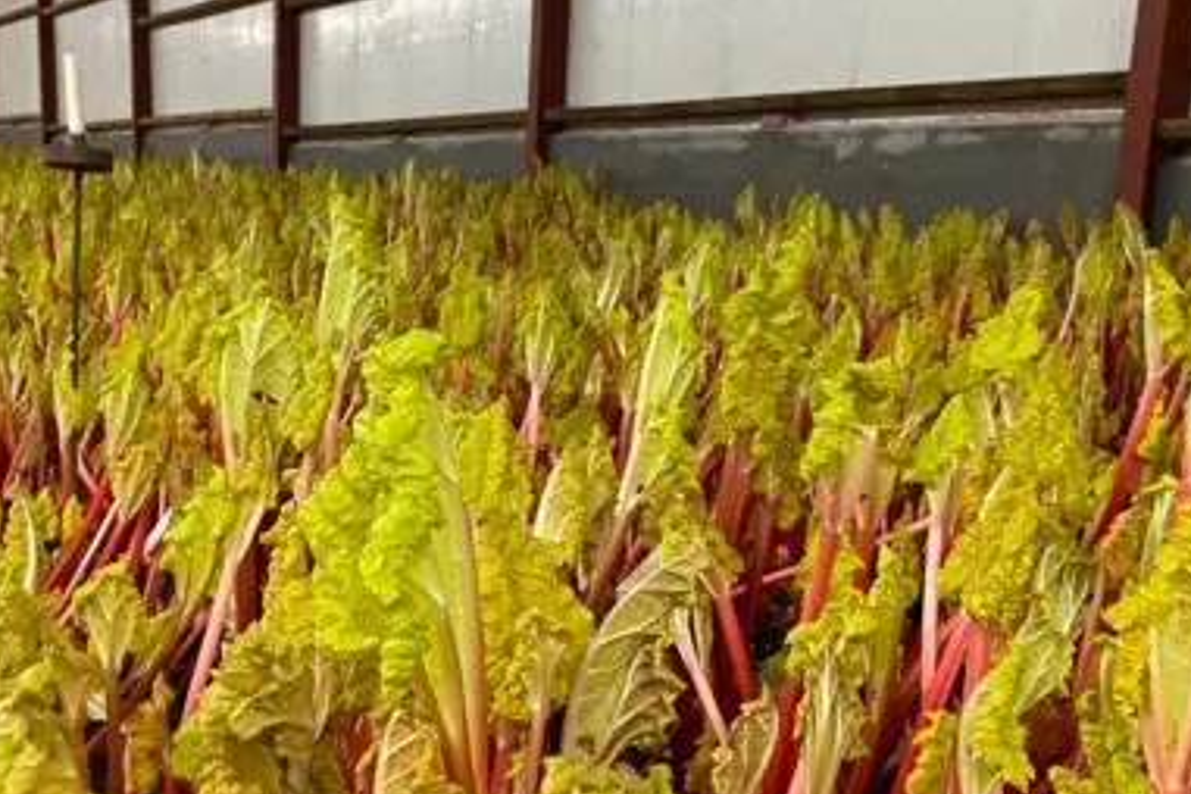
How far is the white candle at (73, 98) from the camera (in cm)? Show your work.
Endpoints: (65, 51), (76, 135)
Actual span ≈ 9.4 cm
Span in pixels = √((76 - 65)² + (135 - 51)²) = 85 px
Focal length ≈ 1520 px
Distance from the camera = focal length × actual span / span in pixels = 1520 × 9.4 / 85 = 168.1 cm
